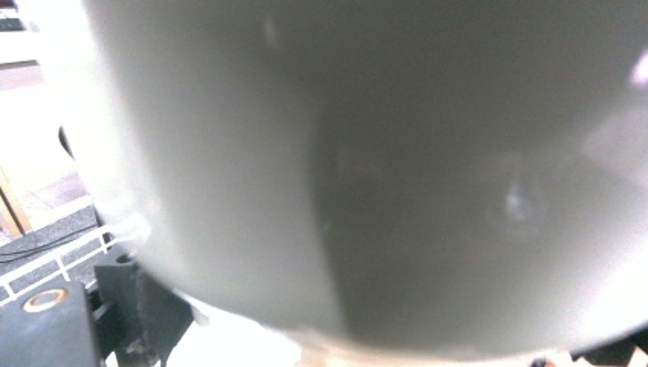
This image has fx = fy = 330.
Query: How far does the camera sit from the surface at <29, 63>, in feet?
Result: ~3.9 ft
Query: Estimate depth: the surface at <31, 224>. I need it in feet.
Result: ~4.5 ft
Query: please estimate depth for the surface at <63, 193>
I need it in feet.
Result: ~4.8 ft
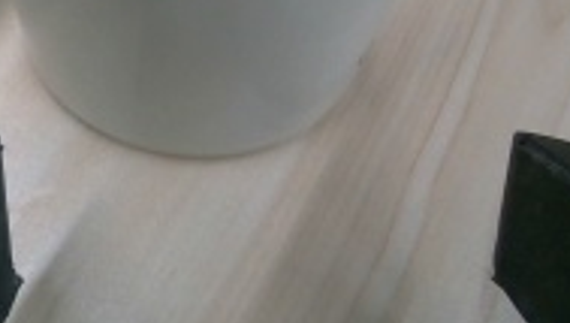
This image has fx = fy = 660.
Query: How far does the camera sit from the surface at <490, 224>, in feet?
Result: ~0.5 ft
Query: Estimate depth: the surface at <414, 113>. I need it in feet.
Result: ~0.5 ft
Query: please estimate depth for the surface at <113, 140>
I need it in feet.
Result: ~0.4 ft
